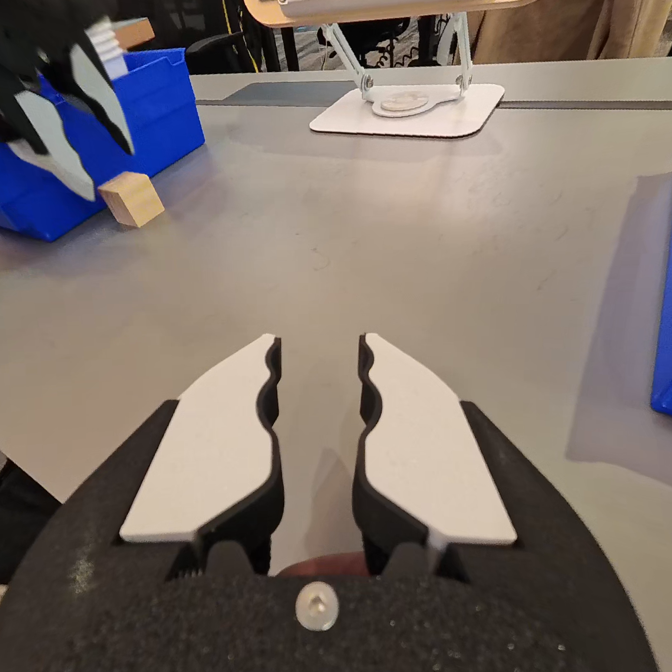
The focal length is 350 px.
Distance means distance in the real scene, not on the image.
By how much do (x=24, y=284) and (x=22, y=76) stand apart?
0.561 ft

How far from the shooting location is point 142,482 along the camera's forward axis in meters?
0.067

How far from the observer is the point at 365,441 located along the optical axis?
8.0cm

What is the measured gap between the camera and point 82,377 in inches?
9.44

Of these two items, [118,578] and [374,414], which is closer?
[118,578]

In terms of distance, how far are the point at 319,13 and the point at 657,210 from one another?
364 mm

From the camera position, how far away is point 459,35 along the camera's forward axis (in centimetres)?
39.0

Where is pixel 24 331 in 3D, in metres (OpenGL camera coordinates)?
(-0.261, 0.000, -0.283)

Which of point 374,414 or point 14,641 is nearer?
point 14,641

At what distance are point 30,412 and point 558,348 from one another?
339 mm

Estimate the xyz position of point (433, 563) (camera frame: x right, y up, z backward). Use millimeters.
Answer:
(18, -43, -62)

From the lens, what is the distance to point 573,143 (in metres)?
0.379

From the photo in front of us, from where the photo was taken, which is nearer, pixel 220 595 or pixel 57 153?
pixel 220 595

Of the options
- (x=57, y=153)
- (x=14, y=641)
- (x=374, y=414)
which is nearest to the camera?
(x=14, y=641)

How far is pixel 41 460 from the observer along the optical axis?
196 millimetres

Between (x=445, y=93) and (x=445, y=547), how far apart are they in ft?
1.928

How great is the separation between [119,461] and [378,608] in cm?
5.9

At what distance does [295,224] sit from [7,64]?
9.09 inches

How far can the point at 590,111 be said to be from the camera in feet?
1.389

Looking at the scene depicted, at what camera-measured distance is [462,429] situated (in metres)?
0.084

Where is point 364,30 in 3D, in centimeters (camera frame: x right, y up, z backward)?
(17.0, 190.4, -241.4)

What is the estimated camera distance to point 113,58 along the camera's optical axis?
46.0cm

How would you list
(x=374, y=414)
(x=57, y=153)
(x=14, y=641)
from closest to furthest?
(x=14, y=641)
(x=374, y=414)
(x=57, y=153)
